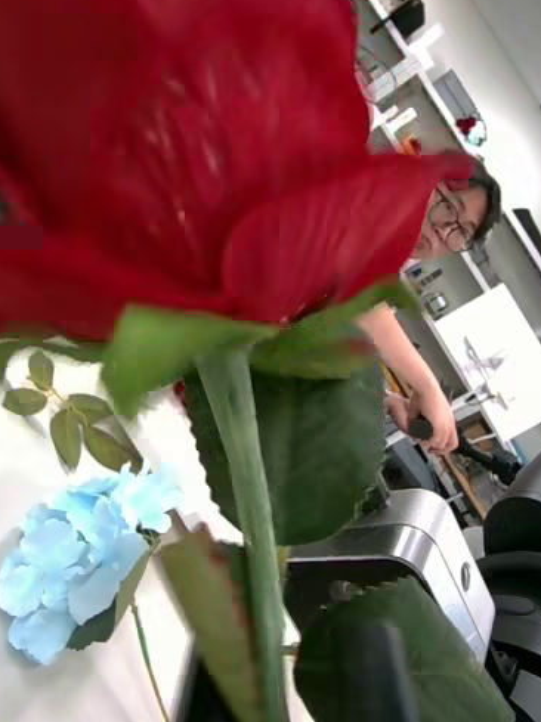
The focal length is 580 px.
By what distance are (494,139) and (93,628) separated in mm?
5827

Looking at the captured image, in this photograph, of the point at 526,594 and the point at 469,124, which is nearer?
the point at 526,594

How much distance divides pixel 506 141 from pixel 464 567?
5.936 metres

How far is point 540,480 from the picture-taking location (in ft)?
0.786

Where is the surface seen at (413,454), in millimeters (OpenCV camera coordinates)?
(1229, 802, 4962)

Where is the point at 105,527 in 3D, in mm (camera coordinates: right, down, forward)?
(-115, 117, 416)

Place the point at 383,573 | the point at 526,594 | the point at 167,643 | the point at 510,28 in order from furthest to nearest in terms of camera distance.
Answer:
the point at 510,28 → the point at 167,643 → the point at 526,594 → the point at 383,573

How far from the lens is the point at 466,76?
528.1 cm

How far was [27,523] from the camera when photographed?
1.534 ft

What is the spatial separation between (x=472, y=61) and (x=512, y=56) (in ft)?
1.167

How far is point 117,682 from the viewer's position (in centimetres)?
46.5

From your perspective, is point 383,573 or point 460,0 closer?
point 383,573

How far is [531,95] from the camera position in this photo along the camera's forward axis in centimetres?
517.0

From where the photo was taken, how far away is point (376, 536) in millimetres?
128

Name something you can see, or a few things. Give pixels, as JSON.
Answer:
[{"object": "rose bloom", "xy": [170, 109]}]

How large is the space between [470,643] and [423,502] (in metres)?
0.031

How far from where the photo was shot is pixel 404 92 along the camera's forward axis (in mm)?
5400

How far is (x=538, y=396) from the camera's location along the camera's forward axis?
2886 mm
